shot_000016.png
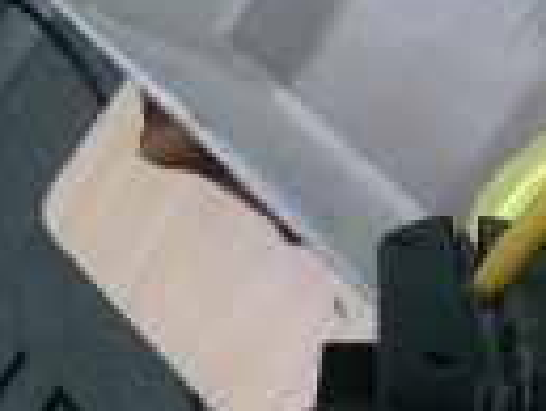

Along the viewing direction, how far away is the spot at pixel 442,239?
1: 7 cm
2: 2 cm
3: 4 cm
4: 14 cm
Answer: 4
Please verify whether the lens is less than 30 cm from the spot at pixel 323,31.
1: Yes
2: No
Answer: 2
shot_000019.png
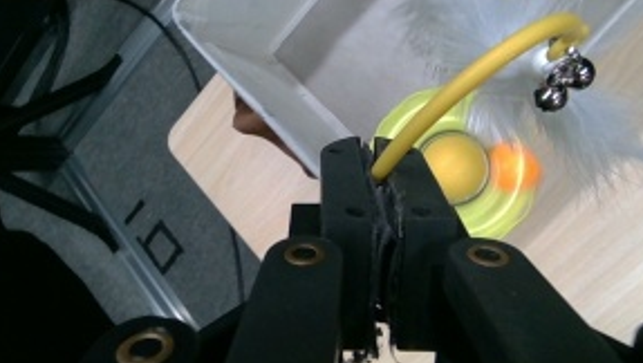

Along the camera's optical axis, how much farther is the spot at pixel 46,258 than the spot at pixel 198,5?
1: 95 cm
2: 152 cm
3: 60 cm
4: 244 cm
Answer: 1
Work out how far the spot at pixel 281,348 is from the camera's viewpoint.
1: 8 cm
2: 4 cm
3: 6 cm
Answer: 3
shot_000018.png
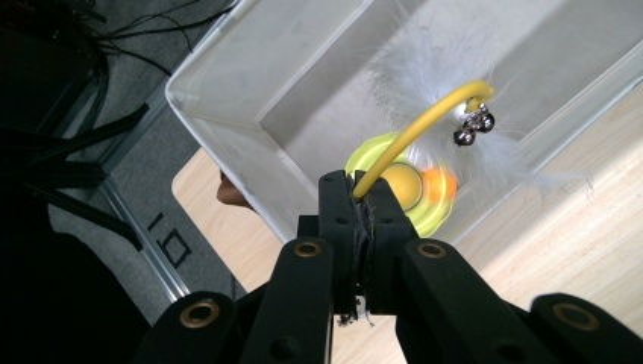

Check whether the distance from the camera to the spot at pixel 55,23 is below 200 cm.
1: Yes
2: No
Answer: 1
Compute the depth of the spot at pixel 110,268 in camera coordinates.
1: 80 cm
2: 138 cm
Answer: 2
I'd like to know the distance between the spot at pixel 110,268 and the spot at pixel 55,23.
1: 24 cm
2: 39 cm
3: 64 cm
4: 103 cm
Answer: 4
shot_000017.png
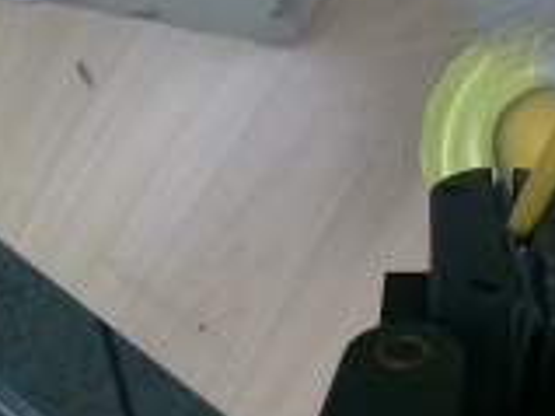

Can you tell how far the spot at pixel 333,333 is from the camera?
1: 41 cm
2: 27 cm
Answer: 1
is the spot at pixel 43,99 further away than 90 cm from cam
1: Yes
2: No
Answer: 2
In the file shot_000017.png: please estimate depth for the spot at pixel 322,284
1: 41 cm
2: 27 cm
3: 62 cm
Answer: 1
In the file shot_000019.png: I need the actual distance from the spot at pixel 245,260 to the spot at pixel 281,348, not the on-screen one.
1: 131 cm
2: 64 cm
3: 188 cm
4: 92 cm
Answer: 1
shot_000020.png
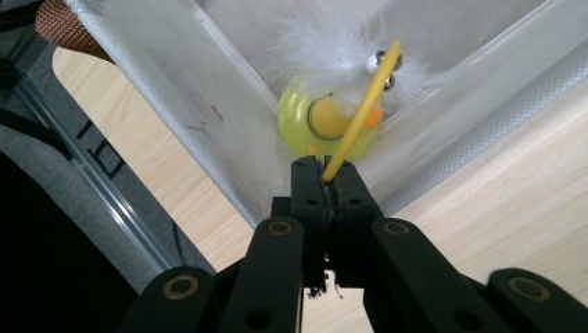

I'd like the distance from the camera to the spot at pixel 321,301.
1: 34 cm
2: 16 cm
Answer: 1
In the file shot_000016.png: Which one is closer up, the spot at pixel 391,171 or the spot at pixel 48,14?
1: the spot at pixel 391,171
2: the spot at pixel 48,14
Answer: 1
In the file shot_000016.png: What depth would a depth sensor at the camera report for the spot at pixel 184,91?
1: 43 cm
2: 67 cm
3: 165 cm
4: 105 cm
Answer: 1
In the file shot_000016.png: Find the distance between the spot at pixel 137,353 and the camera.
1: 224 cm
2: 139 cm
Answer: 2
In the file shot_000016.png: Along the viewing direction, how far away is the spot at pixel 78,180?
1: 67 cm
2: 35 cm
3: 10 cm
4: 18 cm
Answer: 1
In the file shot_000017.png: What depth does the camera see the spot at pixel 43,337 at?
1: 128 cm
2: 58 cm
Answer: 1
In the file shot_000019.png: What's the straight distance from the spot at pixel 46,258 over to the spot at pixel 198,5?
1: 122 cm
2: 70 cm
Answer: 1
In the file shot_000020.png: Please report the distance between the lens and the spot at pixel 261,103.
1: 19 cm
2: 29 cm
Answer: 2
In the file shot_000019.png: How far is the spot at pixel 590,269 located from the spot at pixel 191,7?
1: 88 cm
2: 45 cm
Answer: 2
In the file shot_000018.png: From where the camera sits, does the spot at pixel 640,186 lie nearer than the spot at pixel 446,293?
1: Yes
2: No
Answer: 2
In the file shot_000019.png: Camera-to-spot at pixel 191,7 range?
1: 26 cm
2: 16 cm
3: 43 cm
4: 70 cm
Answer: 3
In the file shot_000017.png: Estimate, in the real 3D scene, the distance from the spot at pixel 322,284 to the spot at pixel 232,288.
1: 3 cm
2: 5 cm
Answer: 2
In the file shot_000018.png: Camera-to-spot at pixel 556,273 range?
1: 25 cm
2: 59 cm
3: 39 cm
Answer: 3
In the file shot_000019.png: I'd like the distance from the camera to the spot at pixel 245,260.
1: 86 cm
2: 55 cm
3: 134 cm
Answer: 3
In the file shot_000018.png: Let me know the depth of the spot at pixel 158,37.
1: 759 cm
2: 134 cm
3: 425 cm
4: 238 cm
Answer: 2
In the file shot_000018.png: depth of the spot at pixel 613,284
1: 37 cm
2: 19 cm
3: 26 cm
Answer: 1
